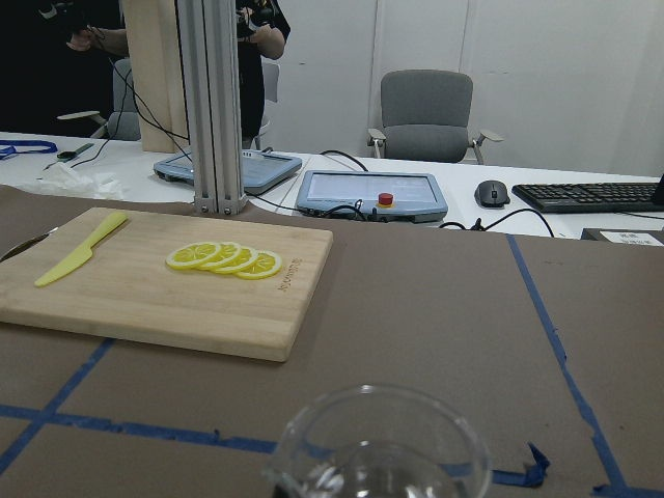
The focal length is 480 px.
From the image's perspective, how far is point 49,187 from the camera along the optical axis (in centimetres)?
87.2

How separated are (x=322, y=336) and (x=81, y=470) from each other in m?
0.21

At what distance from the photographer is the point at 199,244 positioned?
1.775 ft

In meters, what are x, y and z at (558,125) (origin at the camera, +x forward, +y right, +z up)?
(2.386, 1.122, 0.609)

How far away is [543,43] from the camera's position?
2.24m

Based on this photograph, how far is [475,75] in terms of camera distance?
2331 millimetres

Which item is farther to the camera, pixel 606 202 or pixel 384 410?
pixel 606 202

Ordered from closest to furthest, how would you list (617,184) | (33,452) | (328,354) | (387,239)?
(33,452), (328,354), (387,239), (617,184)

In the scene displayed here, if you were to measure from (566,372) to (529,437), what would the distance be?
91 mm

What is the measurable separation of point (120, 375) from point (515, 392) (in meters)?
0.32

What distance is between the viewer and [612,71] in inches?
88.70

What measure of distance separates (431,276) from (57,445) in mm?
386

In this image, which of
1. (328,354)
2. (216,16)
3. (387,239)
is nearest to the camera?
(328,354)

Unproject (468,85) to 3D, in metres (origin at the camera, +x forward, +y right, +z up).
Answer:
(2.233, 0.629, 0.753)

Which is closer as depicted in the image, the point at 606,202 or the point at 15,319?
the point at 15,319

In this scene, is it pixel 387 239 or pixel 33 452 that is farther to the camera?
pixel 387 239

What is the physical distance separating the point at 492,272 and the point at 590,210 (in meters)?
0.59

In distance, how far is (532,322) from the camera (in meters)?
0.47

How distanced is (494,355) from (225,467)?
0.25m

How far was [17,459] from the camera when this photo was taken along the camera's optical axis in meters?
0.31

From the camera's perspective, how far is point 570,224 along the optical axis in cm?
95.8

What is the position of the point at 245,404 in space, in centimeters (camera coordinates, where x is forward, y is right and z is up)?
(36.3, -6.6, -11.9)

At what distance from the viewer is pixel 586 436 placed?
34.7cm
